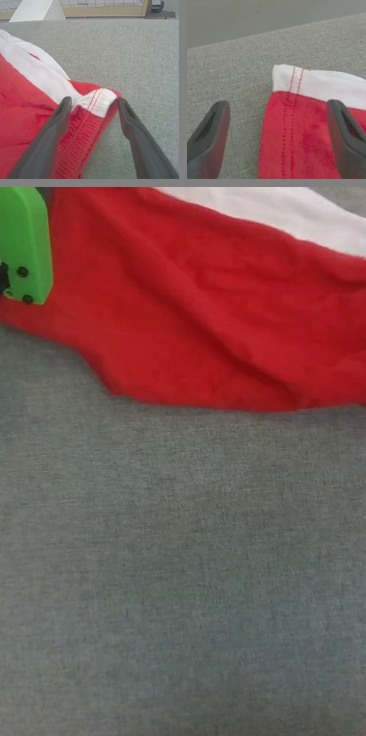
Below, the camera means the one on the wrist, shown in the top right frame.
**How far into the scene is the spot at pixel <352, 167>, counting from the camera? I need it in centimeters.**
Around 8 cm.

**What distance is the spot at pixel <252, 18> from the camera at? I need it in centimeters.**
Around 66 cm.

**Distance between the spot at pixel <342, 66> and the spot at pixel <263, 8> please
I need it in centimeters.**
Around 54 cm.

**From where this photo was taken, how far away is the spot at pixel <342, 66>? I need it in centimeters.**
Around 18 cm.

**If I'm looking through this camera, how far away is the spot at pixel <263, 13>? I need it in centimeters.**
Around 67 cm.

